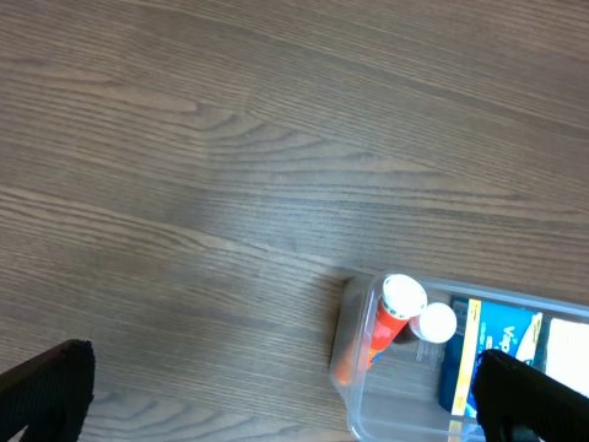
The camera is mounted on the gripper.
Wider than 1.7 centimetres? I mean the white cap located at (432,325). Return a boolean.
true
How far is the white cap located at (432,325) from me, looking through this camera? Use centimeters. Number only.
29.4
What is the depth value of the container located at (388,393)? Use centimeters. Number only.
40.3
